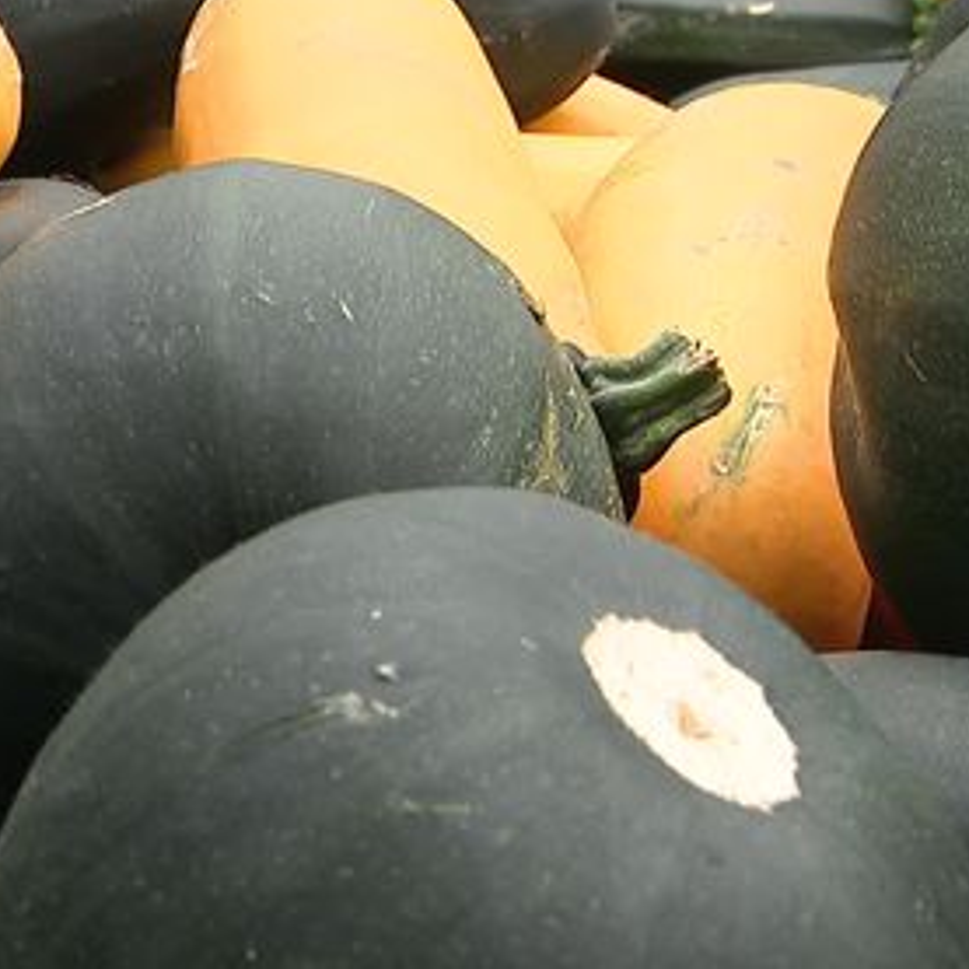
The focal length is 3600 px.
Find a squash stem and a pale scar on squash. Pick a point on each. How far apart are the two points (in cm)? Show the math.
Squash stem: pixel (652, 397), depth: about 78.3 cm
Pale scar on squash: pixel (694, 711), depth: about 58.6 cm
Offset in the image plane: about 4.6 cm
Depth offset = 78.3 - 58.6 = 19.7 cm
Distance = sqrt(offset in the image plane^2 + depth offset^2) = sqrt(4.6^2 + 19.7^2) = 20.2 cm
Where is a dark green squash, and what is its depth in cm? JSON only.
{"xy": [187, 428], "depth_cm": 68.3}
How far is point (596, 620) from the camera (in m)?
0.60
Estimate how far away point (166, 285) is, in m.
0.70
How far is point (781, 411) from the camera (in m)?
0.90
